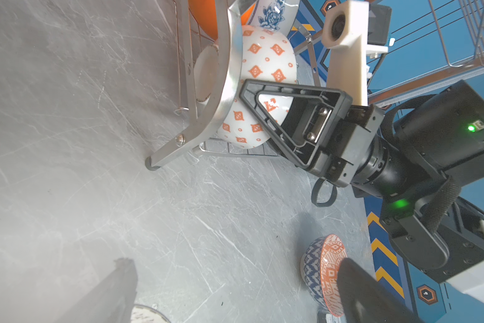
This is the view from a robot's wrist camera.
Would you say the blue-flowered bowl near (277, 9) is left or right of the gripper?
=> right
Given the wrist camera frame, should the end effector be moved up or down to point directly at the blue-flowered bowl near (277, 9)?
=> Camera frame says up.
